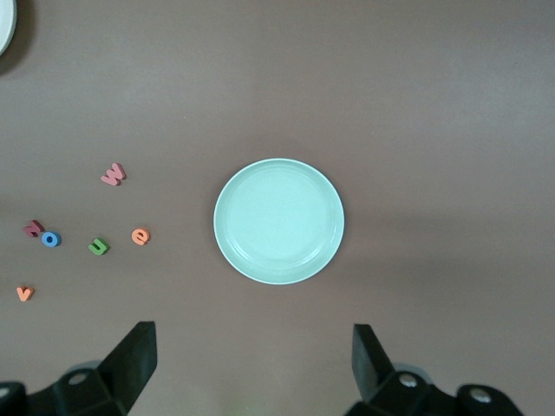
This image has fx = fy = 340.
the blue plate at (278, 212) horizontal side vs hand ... Right.
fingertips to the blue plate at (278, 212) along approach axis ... 367 millimeters.
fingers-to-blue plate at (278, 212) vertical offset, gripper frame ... Up 12 millimeters.
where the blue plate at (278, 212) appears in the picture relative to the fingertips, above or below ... Above.
